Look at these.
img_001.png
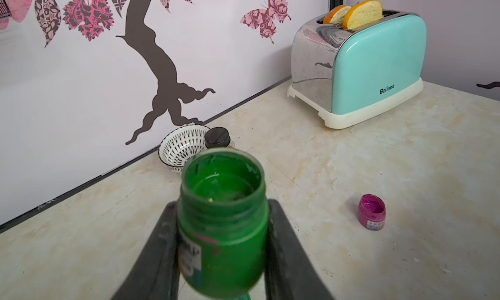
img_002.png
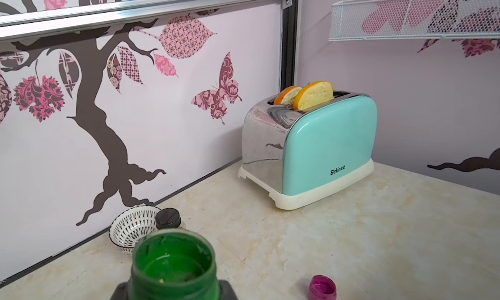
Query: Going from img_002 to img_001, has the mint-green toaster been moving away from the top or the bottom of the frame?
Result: The bottom.
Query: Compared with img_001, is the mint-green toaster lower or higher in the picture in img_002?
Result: Lower.
